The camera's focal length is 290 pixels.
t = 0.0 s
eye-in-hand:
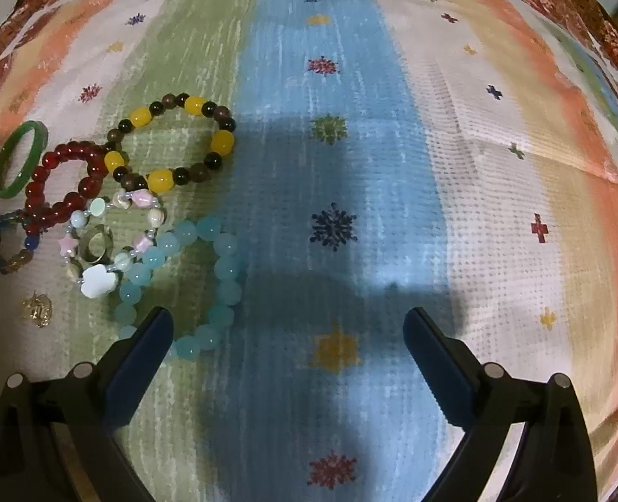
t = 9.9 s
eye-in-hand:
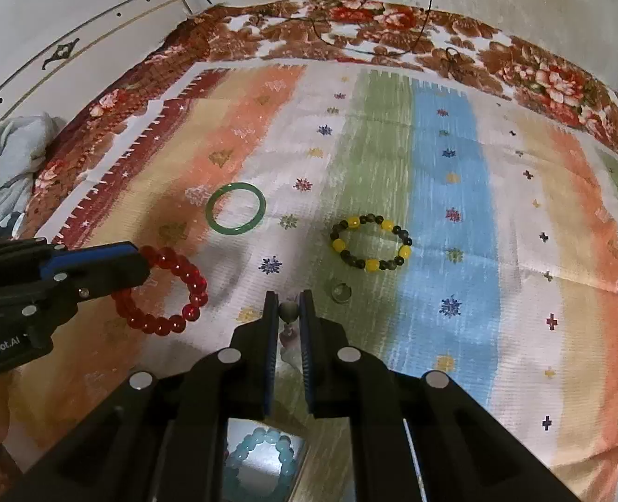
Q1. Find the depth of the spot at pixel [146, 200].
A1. about 350 mm

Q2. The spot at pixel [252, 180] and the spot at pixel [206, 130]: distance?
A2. about 159 mm

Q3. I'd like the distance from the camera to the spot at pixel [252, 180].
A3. about 355 mm

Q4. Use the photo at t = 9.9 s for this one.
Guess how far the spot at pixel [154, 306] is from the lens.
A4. about 265 mm

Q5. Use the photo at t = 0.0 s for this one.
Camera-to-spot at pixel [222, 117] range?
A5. about 145 mm

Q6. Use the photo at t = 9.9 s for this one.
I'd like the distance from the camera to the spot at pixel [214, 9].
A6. about 724 mm

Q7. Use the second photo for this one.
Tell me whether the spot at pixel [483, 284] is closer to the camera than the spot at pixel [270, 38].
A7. yes

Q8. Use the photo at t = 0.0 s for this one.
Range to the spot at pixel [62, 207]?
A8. about 122 mm

